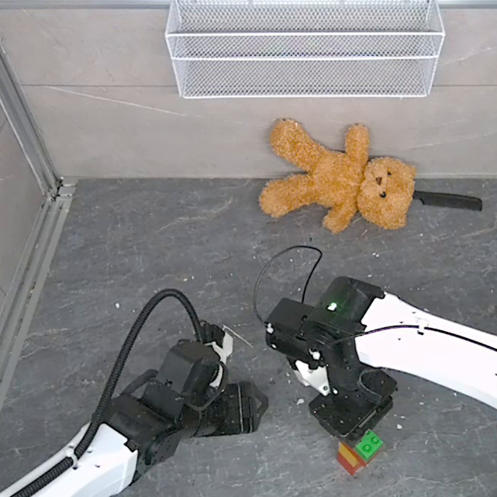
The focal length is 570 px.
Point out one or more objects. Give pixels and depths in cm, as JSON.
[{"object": "white wire mesh basket", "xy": [402, 48], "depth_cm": 90.8}, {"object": "black comb", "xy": [471, 202], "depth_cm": 119.9}, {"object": "brown teddy bear", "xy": [350, 186], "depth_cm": 113.6}]
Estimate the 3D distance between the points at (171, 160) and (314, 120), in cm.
32.7
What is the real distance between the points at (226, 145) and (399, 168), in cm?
36.4
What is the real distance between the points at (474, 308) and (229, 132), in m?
0.596
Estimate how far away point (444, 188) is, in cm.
122.8
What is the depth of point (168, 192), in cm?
121.3
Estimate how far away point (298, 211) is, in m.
1.160
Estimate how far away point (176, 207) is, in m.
1.191
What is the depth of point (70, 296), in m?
1.049
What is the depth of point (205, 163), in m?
1.252
